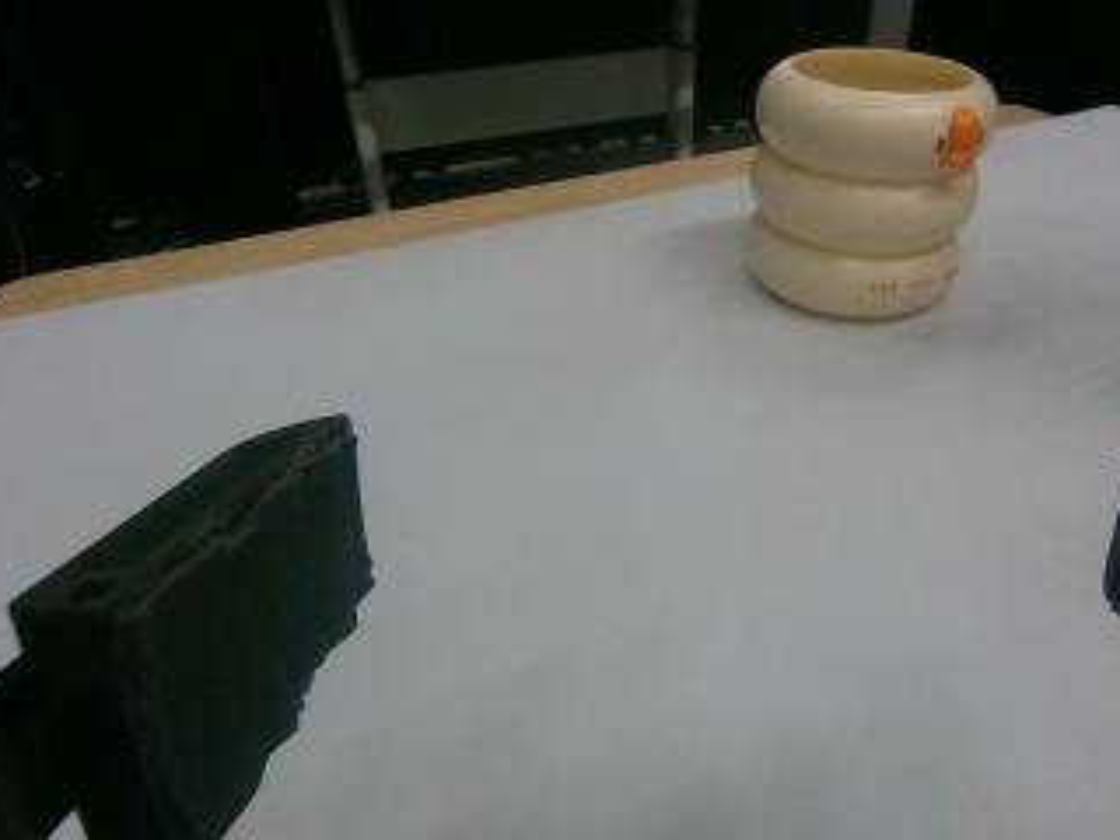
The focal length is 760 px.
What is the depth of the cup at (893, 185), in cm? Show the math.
Real size ≈ 9.5 cm
Edge pixels: (750, 172), (973, 193)
Size in the image = √((973 - 750)² + (193 - 172)²) = 224 px
Depth = focal length · real size / size in the image = 760 · 9.5 / 224 = 32.2 cm
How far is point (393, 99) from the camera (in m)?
1.608
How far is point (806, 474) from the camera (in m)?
0.268
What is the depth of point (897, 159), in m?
0.299
